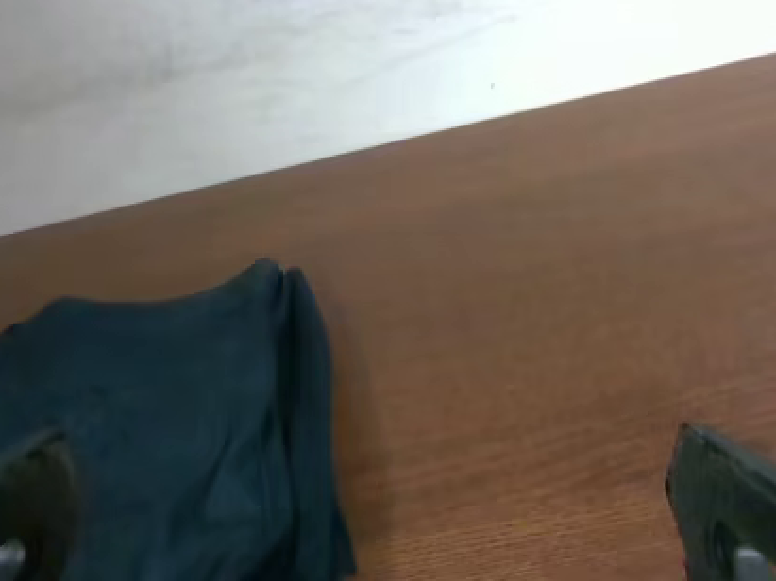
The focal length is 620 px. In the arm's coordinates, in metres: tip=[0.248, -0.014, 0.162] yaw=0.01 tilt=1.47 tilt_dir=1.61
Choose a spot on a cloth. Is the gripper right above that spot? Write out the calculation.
Cloth: pixel (180, 383)
Going straight down, the gripper lands: below the picture
Gap right in the picture ≈ -0.139 m
Gap up in the picture ≈ 0.178 m
Picture right, in the arm's axes = (cos(yaw), sin(yaw)) = (cos(0.01), sin(0.01)) = (1.000, 0.010)
Picture up, in the arm's axes = (-sin(yaw), cos(yaw)) = (-0.010, 1.000)
Move = gap right × picture right + gap up × picture up = -0.139 × (1.000, 0.010) + 0.178 × (-0.010, 1.000) = (-0.141, 0.177) m
Target = tip + move = (0.248, -0.014) + (-0.141, 0.177) = (0.107, 0.163) m
Length of the move = √((-0.141)² + 0.177²) = 0.226 m
Lined up (within 0.02 m)? 0.226 ≥ 0.02, so no
